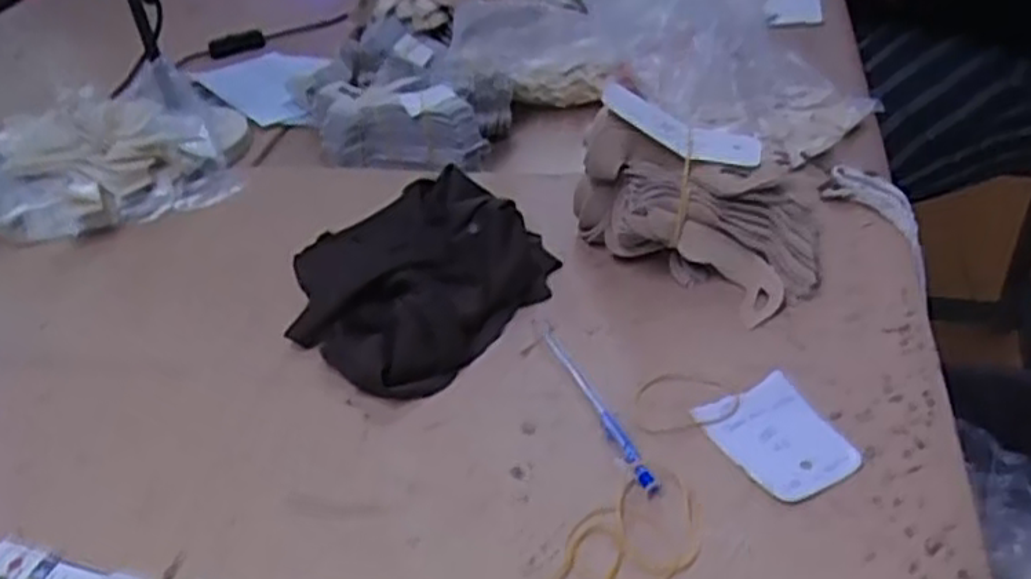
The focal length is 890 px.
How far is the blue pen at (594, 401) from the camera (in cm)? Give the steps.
Edge pixels: (548, 329), (655, 493)
Physical span across the view: about 10.3 cm
Apparent span = sqrt((655 - 548)^2 + (493 - 329)^2) = 196 px
Depth = focal length * physical span / apparent span = 890 * 10.3 / 196 = 46.8 cm
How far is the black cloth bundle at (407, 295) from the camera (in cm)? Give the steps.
Edge pixels: (325, 360), (510, 199)
Physical span across the view: about 15.2 cm
Apparent span = sqrt((510 - 325)^2 + (360 - 199)^2) = 245 px
Depth = focal length * physical span / apparent span = 890 * 15.2 / 245 = 55.2 cm
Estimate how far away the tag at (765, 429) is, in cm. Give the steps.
Edge pixels: (690, 412), (861, 464)
Physical span across the view: about 8.8 cm
Apparent span = sqrt((861 - 690)^2 + (464 - 412)^2) = 179 px
Depth = focal length * physical span / apparent span = 890 * 8.8 / 179 = 43.8 cm
